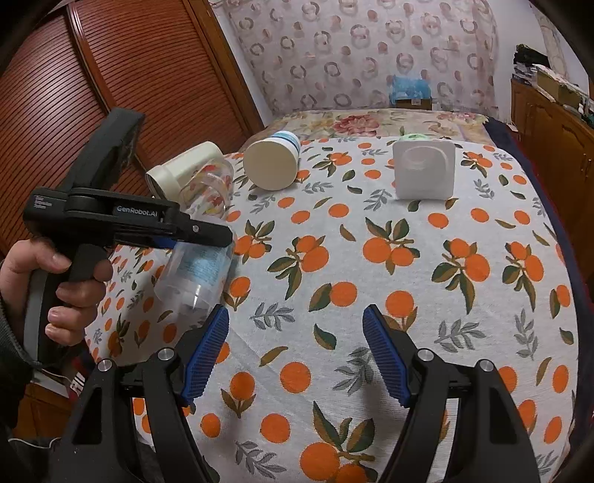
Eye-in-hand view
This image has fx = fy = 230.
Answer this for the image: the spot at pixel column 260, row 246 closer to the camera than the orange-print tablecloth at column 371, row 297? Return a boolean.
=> false
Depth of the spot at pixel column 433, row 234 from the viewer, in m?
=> 0.174m
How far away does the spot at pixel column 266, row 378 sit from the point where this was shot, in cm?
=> 14.1cm
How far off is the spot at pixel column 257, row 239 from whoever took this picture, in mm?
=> 241mm
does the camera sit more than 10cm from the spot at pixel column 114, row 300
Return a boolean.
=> true
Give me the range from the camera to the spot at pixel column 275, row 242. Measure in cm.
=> 22.9cm
